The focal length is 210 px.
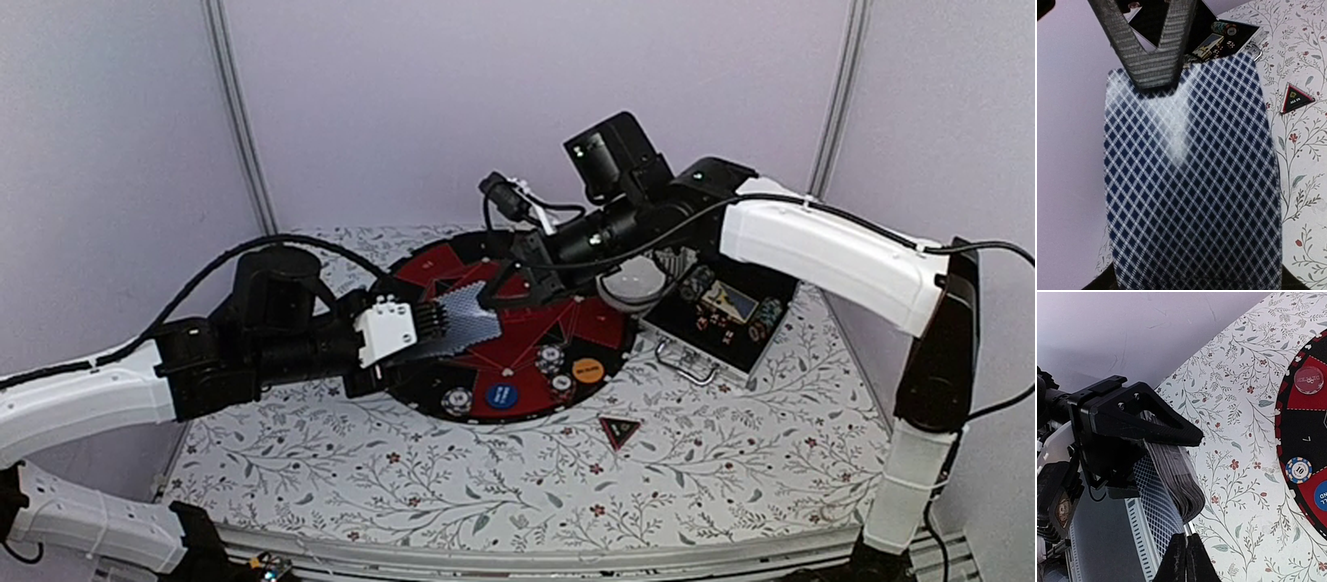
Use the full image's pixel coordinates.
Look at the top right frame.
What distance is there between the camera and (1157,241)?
6.1 centimetres

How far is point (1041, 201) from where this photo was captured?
1.545 ft

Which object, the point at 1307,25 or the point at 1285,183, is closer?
the point at 1285,183

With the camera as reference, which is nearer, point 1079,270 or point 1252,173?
point 1252,173

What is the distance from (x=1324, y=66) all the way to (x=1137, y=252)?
40.0 centimetres

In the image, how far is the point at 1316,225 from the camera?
0.727 ft

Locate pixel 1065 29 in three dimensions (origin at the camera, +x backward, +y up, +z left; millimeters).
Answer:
(-512, 359, 377)

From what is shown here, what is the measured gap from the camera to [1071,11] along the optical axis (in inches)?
20.40

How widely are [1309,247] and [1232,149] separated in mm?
256

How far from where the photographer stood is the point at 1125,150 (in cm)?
6.8

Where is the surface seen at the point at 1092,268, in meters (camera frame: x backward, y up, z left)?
(-0.543, -0.397, 0.295)

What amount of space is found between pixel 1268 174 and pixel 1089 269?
0.70 m

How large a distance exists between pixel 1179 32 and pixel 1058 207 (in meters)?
0.60

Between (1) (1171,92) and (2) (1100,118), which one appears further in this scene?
(2) (1100,118)

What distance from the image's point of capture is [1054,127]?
0.51 m

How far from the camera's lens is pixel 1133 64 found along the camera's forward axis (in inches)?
2.84

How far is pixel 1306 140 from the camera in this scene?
27.8 cm

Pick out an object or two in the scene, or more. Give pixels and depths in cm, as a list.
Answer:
- blue-white diamond-backed playing cards [1192,193]: 6.3 cm
